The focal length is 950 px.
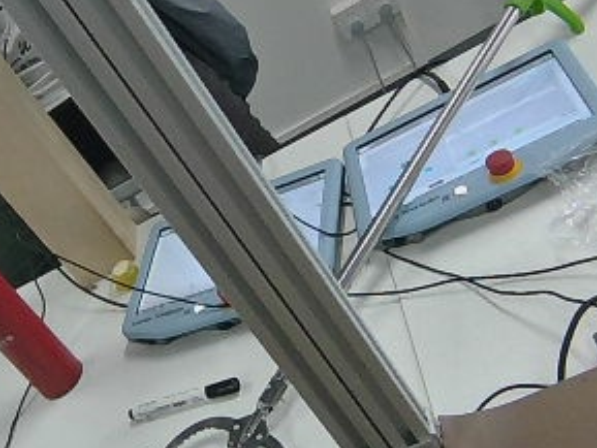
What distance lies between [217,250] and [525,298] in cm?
44.1

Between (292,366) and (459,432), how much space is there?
0.15 m

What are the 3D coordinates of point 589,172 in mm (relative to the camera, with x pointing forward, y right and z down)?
(1002, 293, -53)

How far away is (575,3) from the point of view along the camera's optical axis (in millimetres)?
1278

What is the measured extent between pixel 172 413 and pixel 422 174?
39.3cm

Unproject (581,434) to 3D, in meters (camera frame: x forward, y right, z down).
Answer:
(0.677, 0.190, 0.142)

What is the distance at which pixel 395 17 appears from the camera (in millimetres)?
2582

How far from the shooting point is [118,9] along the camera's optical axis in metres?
0.50

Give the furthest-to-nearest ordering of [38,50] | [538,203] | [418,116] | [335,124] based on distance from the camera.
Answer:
1. [335,124]
2. [418,116]
3. [538,203]
4. [38,50]

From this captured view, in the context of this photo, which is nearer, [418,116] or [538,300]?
[538,300]

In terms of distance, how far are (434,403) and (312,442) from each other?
4.84 inches

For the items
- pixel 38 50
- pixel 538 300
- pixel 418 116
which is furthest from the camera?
pixel 418 116

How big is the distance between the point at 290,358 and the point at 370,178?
0.55 meters

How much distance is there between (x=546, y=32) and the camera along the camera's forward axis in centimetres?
124.6

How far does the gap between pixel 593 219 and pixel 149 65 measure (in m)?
0.58

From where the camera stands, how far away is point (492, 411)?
723 mm

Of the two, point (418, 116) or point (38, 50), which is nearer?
point (38, 50)

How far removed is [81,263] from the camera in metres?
1.34

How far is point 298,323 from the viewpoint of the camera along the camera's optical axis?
2.053 ft

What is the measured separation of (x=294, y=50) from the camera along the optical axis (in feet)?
8.58

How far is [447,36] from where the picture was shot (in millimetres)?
2650

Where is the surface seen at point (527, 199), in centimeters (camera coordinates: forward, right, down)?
(103.9, 24.0, -2.7)
